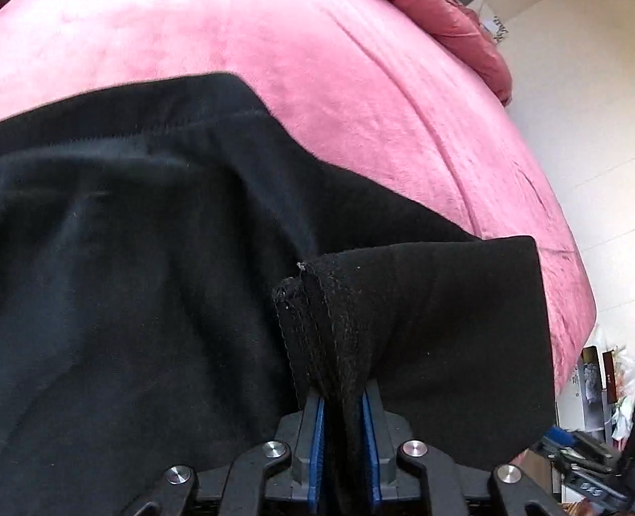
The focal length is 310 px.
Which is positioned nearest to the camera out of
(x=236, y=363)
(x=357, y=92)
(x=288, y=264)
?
(x=236, y=363)

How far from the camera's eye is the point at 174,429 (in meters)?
0.106

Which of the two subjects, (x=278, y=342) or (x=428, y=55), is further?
(x=428, y=55)

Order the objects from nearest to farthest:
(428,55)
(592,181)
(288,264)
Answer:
(288,264) < (428,55) < (592,181)

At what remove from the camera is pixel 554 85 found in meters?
1.392

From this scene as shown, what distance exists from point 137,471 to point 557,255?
943mm

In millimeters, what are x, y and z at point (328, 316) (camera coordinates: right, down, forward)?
(4, 22, 114)

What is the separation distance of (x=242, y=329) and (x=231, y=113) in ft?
0.438

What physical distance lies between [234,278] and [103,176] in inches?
3.60

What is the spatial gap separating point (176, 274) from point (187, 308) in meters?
0.016

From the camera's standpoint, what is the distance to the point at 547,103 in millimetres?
1462

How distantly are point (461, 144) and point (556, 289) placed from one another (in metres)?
0.412

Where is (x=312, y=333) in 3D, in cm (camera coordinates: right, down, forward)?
(-0.2, 2.9, 11.8)

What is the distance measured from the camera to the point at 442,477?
5.4cm

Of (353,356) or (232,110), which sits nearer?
(353,356)

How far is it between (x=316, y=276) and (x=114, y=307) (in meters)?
0.090

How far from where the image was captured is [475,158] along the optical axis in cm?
47.7

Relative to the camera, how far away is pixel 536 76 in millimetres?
1491

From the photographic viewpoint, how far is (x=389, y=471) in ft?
0.203

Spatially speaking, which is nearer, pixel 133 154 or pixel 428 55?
pixel 133 154

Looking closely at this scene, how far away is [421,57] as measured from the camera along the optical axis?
60.7 cm

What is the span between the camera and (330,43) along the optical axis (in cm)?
35.4

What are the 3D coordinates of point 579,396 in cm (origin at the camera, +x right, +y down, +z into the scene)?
(150.4, 73.1, 117.5)
